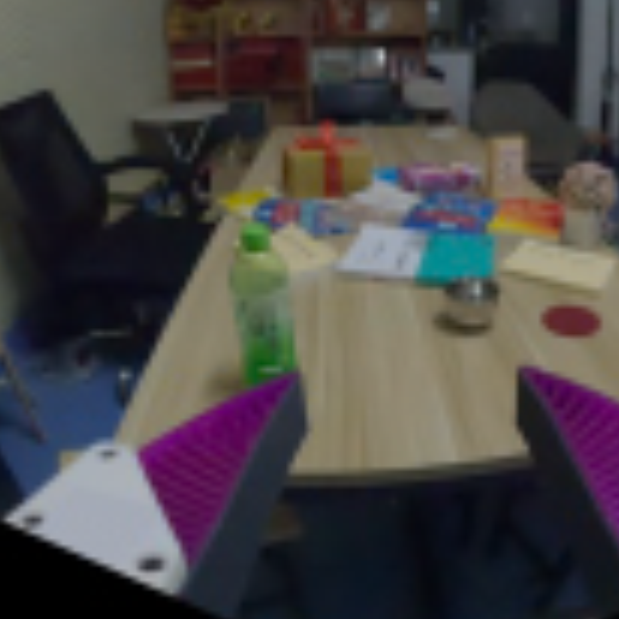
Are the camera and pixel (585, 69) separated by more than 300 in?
No
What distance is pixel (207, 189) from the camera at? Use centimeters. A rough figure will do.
290 cm
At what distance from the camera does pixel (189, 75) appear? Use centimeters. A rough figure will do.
335 cm
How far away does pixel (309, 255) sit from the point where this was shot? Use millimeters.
941 mm
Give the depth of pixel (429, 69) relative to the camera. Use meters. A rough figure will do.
3.18 m
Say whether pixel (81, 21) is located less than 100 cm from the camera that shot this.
No
